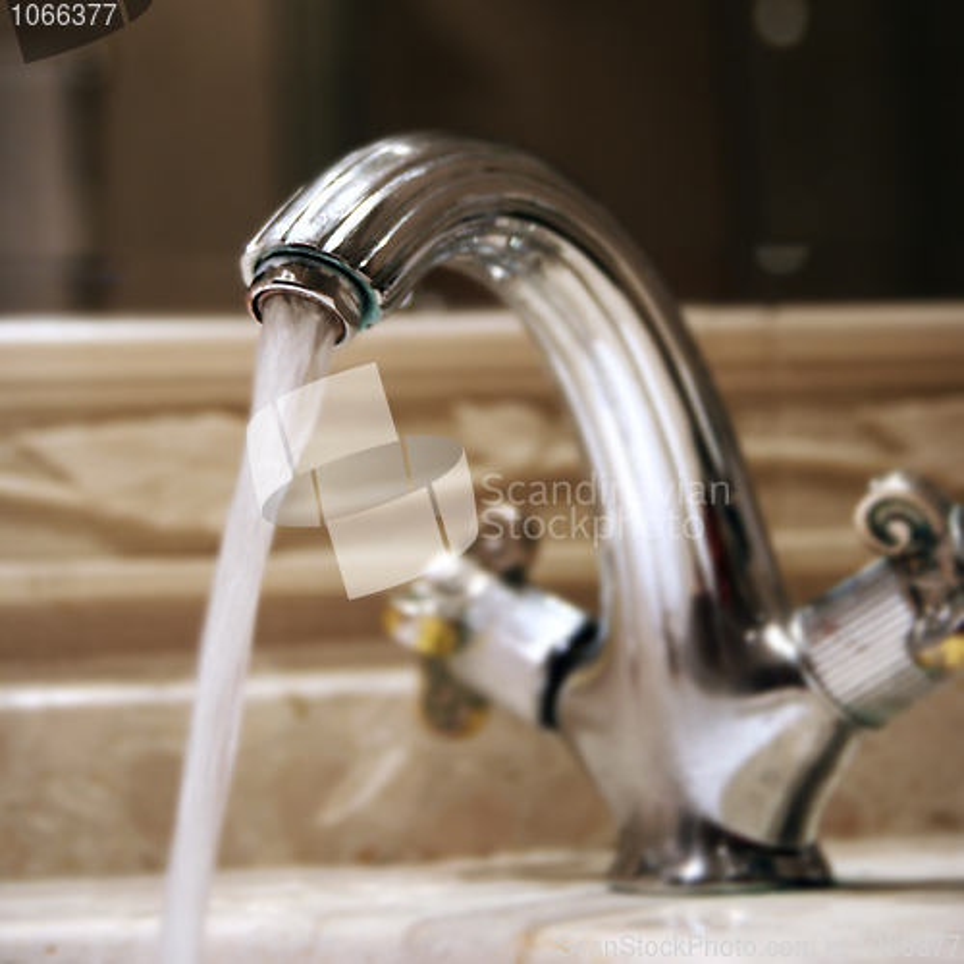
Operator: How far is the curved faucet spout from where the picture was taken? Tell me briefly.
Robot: 35.5 centimetres.
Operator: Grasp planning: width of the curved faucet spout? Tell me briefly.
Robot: Approximately 3.4 centimetres.
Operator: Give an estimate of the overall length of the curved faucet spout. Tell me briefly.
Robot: It comes to about 18.9 centimetres.
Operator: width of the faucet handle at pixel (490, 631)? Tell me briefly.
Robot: Around 5.3 centimetres, I'd say.
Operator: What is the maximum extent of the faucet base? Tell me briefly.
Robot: My estimate is 4.9 centimetres.
